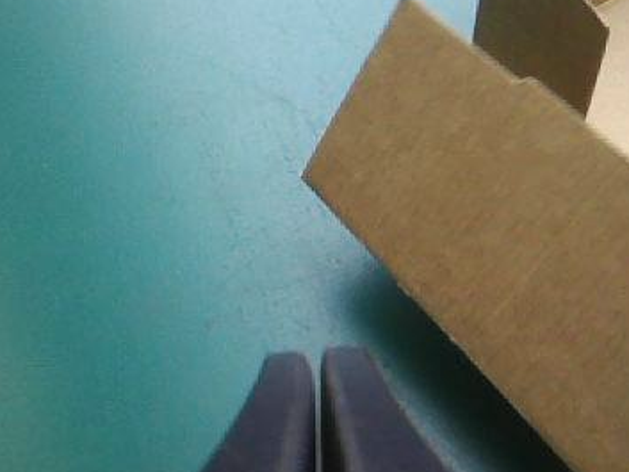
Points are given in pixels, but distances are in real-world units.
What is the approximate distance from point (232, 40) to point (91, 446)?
0.846ft

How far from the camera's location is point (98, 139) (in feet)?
1.70

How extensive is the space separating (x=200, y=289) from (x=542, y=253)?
206 millimetres

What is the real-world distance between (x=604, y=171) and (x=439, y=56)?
0.248 feet

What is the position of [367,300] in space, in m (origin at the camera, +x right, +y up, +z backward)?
(0.027, -0.033, -0.453)

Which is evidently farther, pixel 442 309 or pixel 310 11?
pixel 310 11

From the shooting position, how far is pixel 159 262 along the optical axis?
0.47m

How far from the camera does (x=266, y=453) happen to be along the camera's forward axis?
9.0 centimetres

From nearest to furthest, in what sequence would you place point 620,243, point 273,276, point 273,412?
point 273,412 → point 620,243 → point 273,276

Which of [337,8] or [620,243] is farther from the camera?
[337,8]

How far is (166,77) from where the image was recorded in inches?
21.10

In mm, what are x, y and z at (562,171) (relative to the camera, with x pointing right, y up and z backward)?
(86, 22, -307)

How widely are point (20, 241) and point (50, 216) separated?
0.02 m

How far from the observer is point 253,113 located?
0.52 meters

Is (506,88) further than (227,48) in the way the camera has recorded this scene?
No

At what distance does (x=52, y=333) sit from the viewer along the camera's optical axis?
0.46m

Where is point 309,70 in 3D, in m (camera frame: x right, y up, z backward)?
(-0.003, 0.101, -0.529)

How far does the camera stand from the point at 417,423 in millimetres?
422

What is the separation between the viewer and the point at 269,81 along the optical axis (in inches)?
20.75

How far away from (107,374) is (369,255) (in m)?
0.15

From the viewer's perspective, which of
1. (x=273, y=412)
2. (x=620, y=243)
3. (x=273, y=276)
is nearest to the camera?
(x=273, y=412)

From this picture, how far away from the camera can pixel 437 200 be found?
13.45 inches

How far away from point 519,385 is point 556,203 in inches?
2.75
